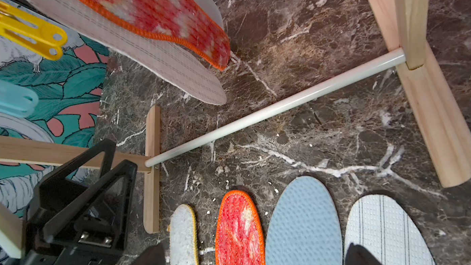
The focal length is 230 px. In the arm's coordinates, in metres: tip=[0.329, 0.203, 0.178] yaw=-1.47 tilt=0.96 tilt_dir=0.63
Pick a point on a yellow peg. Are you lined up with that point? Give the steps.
Yellow peg: pixel (2, 16)
Spot straight below the gripper: (351, 229)
Offset right in the picture ≈ -0.126 m
Offset up in the picture ≈ 0.118 m
Picture right, in the arm's axes = (cos(yaw), sin(yaw)) = (cos(-1.47), sin(-1.47)) = (0.101, -0.995)
Picture up, in the arm's axes = (-sin(yaw), cos(yaw)) = (0.995, 0.101)
Move = offset right × picture right + offset up × picture up = -0.126 × (0.101, -0.995) + 0.118 × (0.995, 0.101) = (0.105, 0.137) m
Target = tip + move = (0.329, 0.203) + (0.105, 0.137) = (0.434, 0.340) m
Length of the move = √(0.105² + 0.137²) = 0.173 m
Lined up (within 0.02 m)? 0.173 ≥ 0.02, so no
